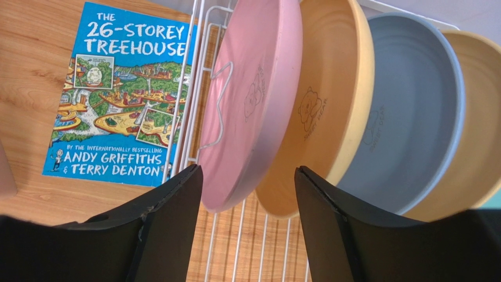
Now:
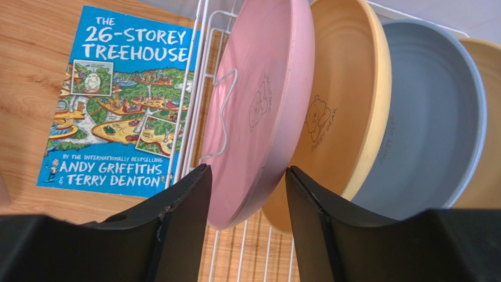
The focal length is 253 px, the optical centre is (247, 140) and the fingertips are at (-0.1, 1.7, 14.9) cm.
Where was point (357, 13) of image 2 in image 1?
[346, 7]
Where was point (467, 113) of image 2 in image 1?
[449, 101]
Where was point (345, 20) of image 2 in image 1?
[336, 13]
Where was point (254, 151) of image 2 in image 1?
[248, 140]
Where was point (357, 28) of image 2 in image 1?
[347, 21]
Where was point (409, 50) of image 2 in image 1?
[399, 43]
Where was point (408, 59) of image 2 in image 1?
[397, 51]
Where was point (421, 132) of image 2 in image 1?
[408, 120]
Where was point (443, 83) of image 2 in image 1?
[428, 73]
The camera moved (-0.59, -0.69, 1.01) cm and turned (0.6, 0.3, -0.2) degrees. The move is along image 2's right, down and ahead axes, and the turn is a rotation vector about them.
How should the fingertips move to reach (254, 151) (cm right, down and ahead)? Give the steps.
Same point in image 1: (248, 140)
Lens distortion: small
With the camera's turn undone = (248, 140) rotated by (-0.6, -0.3, 0.2) degrees = (247, 143)
Parallax in y = 143 - 151 = -8 px, too small to triangulate
Estimated depth ≈ 13.9 cm
Right of the camera = (x - centre x) · depth / focal length = (254 - 247) · 13.9 / 253 = 0.4 cm
Down from the camera = (y - centre y) · depth / focal length = (151 - 140) · 13.9 / 253 = 0.6 cm
From the fingertips = (right, down, depth) - fingertips = (0.4, 0.6, 13.9) - (-0.1, 1.7, 14.9) = (0.5, -1.1, -1.0) cm
Between the fingers? maybe
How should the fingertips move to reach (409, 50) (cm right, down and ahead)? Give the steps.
Same point in image 1: (399, 43)
Lens distortion: small, but the shift is too small to rely on once the turn is undone
Estimated depth ≈ 19.5 cm
Right of the camera ≈ 12.7 cm
Down from the camera ≈ -7.0 cm
From the fingertips = (right, down, depth) - fingertips = (12.7, -7.0, 19.5) - (-0.1, 1.7, 14.9) = (12.8, -8.7, 4.6) cm
Between the fingers? no
